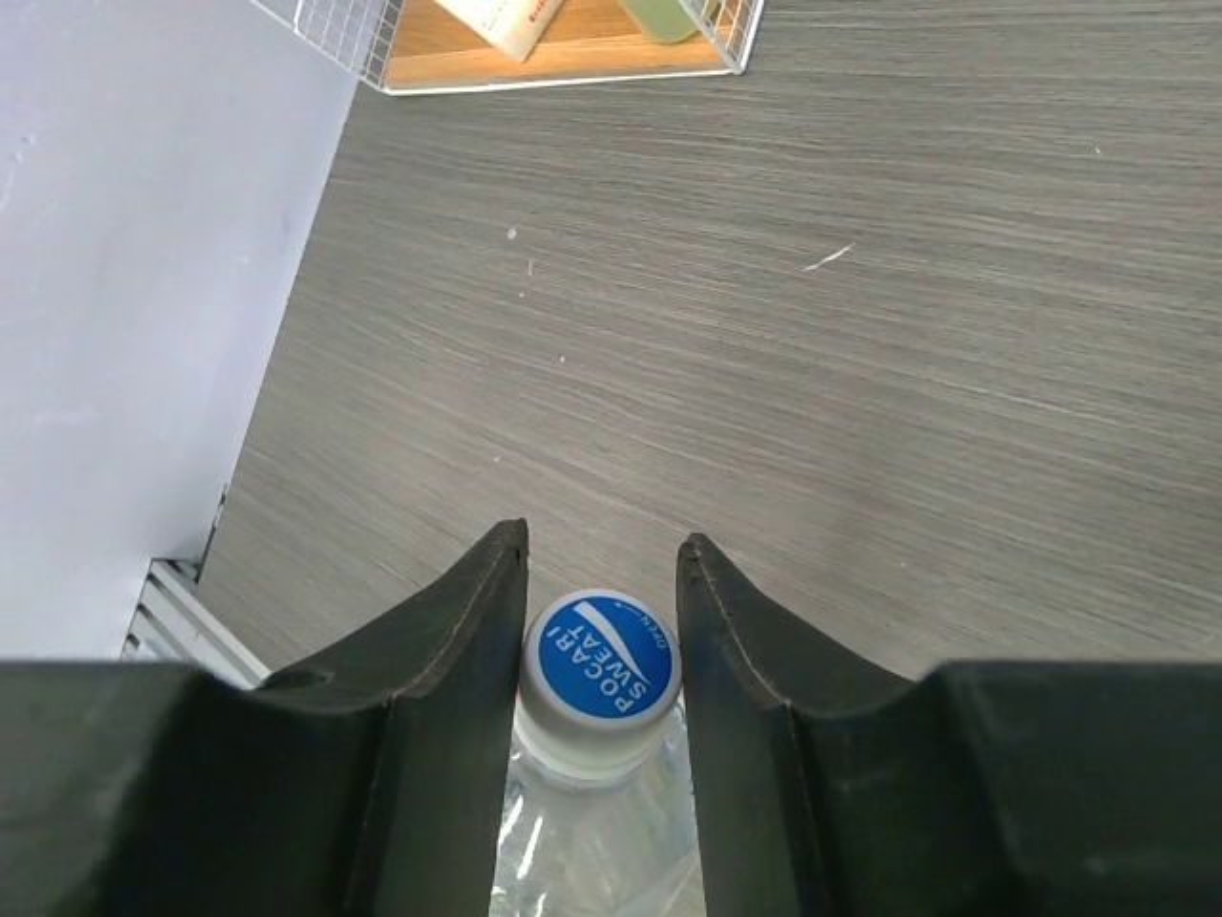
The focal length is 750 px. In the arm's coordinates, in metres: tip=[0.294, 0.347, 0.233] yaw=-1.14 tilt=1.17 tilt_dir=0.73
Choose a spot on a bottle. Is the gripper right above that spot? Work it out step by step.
Bottle: at (596, 736)
Going straight down, the gripper lands at: (883, 583)
Error right in the picture ≈ 0.011 m (measured parallel to the ground, though from here the point appears left of the landing spot)
Error up in the picture ≈ -0.033 m
Picture right, in the arm's axes = (cos(yaw), sin(yaw)) = (cos(-1.14), sin(-1.14)) = (0.418, -0.909)
Picture up, in the arm's axes = (-sin(yaw), cos(yaw)) = (0.909, 0.418)
Move = error right · picture right + error up · picture up = 0.011 · (0.418, -0.909) + (-0.033) · (0.909, 0.418) = (-0.025, -0.024) m
Goal = tip + move = (0.294, 0.347) + (-0.025, -0.024) = (0.269, 0.323) m
Distance to move = √((-0.025)² + (-0.024)²) = 0.035 m
Lined up (within 0.02 m)? 0.035 ≥ 0.02, so no
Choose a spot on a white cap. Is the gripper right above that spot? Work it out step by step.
White cap: at (600, 658)
Going straight down, the gripper lands at: (883, 583)
Error right in the picture ≈ 0.010 m (measured parallel to the ground, though from here the point appears left of the landing spot)
Error up in the picture ≈ -0.020 m
Picture right, in the arm's axes = (cos(yaw), sin(yaw)) = (cos(-1.14), sin(-1.14)) = (0.418, -0.909)
Picture up, in the arm's axes = (-sin(yaw), cos(yaw)) = (0.909, 0.418)
Move = error right · picture right + error up · picture up = 0.010 · (0.418, -0.909) + (-0.020) · (0.909, 0.418) = (-0.014, -0.017) m
Goal = tip + move = (0.294, 0.347) + (-0.014, -0.017) = (0.280, 0.330) m
Distance to move = √((-0.014)² + (-0.017)²) = 0.022 m
Lined up (within 0.02 m)? 0.022 ≥ 0.02, so no
